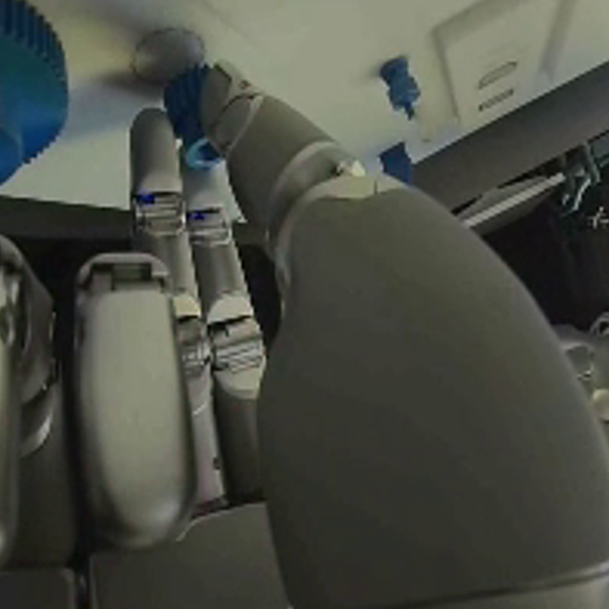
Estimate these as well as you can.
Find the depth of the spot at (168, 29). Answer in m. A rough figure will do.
about 0.10 metres
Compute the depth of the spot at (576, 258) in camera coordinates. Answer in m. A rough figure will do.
about 2.03 metres
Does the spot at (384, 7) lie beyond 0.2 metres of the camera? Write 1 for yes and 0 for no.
0
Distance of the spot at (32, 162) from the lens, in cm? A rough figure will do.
about 13 centimetres
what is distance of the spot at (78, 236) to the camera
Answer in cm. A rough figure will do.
about 21 centimetres
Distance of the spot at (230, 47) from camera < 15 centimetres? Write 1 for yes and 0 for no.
1
